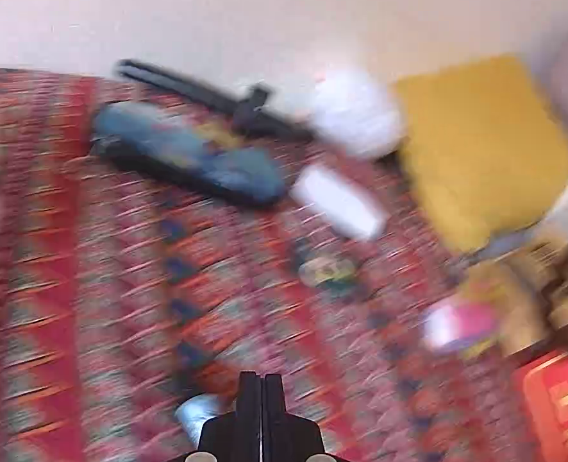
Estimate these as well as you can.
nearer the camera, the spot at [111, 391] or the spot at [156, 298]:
the spot at [111, 391]
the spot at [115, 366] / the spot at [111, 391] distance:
0.6 inches
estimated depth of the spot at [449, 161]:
23.2 inches
